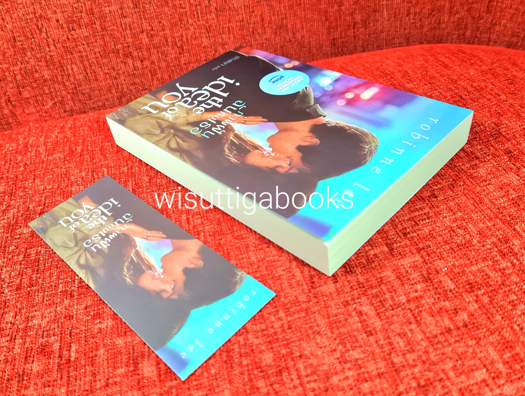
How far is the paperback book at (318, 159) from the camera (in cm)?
27.8
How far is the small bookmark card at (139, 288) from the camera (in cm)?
21.6
